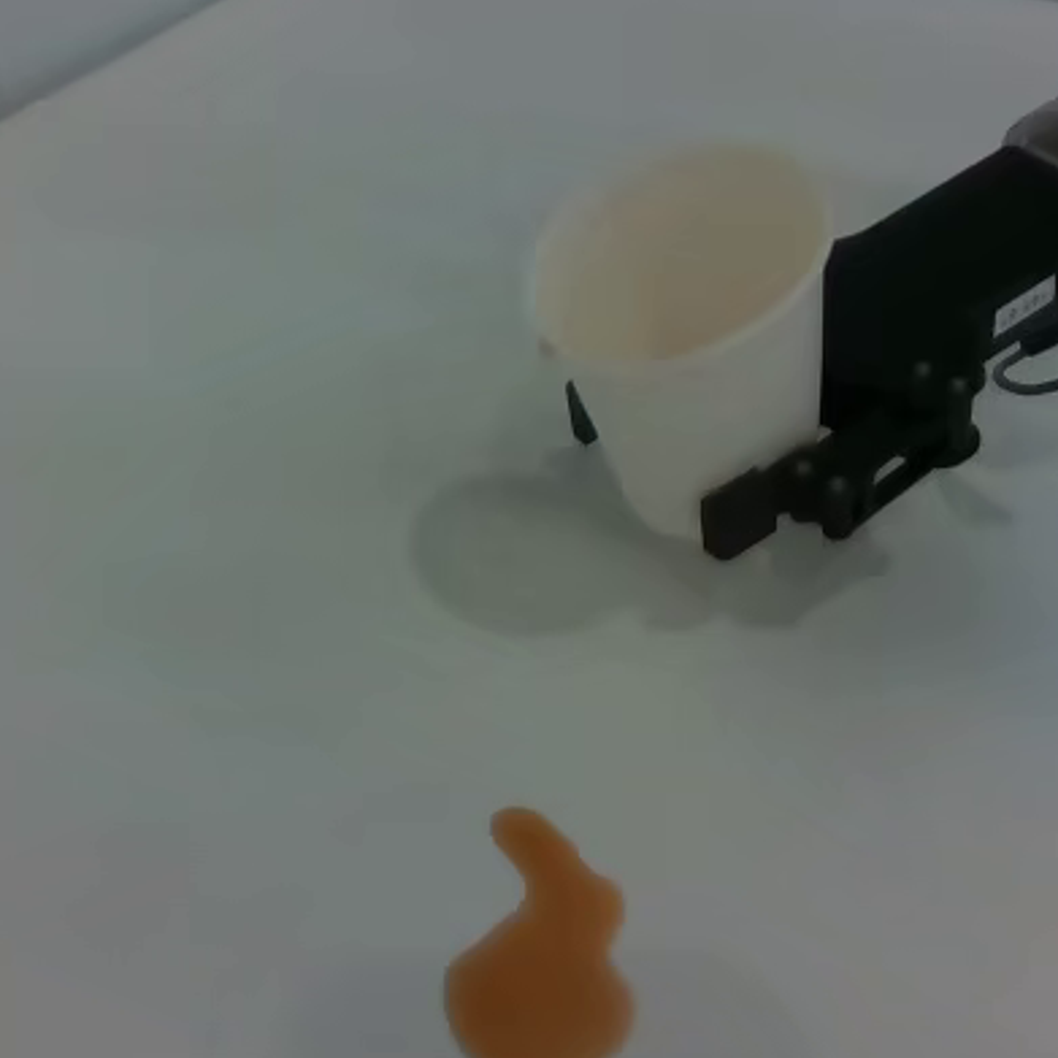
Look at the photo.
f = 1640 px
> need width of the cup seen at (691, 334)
Approx. 66 millimetres.
